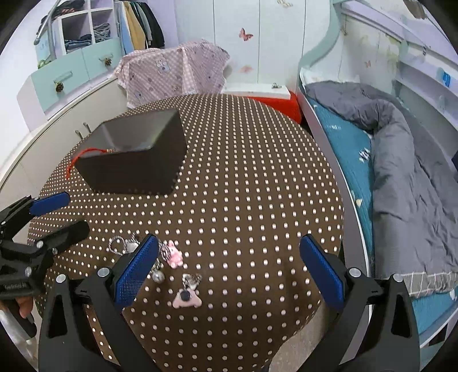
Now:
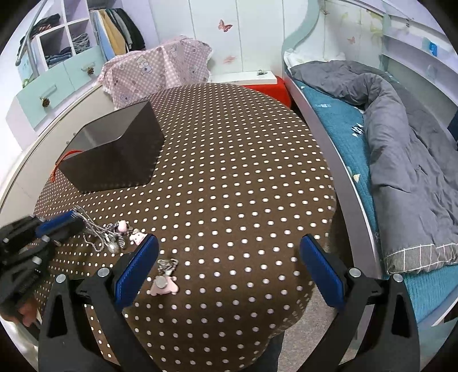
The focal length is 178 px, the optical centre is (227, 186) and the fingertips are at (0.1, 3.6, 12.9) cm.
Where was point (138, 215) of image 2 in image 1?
[160, 226]
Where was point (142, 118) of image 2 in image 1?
[171, 128]
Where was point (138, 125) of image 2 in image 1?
[166, 136]
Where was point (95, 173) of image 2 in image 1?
[115, 177]
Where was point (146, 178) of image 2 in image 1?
[169, 189]
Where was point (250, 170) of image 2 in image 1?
[261, 187]
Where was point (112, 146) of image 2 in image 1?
[142, 154]
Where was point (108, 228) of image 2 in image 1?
[127, 235]
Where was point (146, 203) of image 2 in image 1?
[168, 214]
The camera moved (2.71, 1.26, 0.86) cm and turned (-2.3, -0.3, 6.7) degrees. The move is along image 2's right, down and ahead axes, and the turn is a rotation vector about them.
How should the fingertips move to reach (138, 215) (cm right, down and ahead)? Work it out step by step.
Match in image 1: (160, 226)
Lens distortion: too large to triangulate
Depth by eye ≈ 16.5 cm
Right of the camera ≈ -9.2 cm
Down from the camera ≈ 2.9 cm
Offset = (right, down, depth) − fingertips = (-9.2, 2.9, 16.5) − (0.1, 3.6, 12.9) = (-9.3, -0.7, 3.6) cm
Between the fingers? no
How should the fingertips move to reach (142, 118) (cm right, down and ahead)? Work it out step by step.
Match in image 1: (171, 128)
Lens distortion: too large to triangulate
Depth by eye ≈ 17.9 cm
Right of the camera ≈ -10.0 cm
Down from the camera ≈ -8.0 cm
Offset = (right, down, depth) − fingertips = (-10.0, -8.0, 17.9) − (0.1, 3.6, 12.9) = (-10.1, -11.6, 5.0) cm
Between the fingers? no
